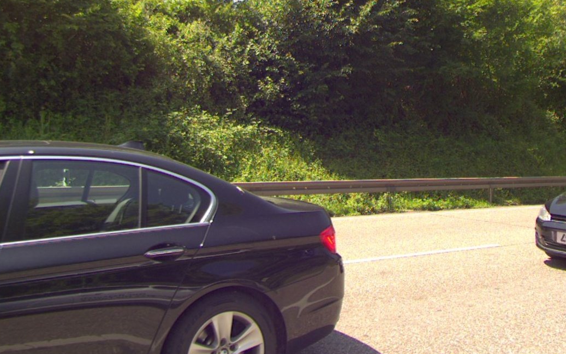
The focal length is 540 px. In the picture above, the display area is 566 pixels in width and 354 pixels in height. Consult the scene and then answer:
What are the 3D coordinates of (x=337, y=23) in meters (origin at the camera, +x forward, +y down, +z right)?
(15.73, -4.39, 1.62)

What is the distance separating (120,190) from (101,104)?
35.0 ft

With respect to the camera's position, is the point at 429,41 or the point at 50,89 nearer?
the point at 50,89

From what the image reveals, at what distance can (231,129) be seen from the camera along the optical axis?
49.9 feet

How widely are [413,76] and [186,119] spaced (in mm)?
9203

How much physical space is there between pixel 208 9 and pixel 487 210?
10.3 meters

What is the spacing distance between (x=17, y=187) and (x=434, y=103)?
19.0 m

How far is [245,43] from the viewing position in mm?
16245

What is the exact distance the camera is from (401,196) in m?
14.9

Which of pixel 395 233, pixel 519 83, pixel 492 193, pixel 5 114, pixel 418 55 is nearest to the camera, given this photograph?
pixel 395 233

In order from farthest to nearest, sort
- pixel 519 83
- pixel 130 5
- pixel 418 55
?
pixel 519 83 > pixel 418 55 > pixel 130 5

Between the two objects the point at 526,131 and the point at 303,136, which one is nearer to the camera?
the point at 303,136

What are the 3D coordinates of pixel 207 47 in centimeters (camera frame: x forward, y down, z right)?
(1633, -385, -233)

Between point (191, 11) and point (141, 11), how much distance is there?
9.90 ft

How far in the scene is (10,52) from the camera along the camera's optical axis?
12010 mm

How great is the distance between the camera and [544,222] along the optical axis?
22.5 ft

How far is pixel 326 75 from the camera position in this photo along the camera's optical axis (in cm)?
1853

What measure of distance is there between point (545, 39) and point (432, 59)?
8.24 meters

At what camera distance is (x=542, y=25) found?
70.3 feet

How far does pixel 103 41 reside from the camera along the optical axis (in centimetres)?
1504

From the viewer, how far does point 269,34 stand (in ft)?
54.0

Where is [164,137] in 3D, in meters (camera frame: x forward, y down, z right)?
(13.37, -0.94, -2.98)

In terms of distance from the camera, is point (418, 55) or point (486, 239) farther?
point (418, 55)
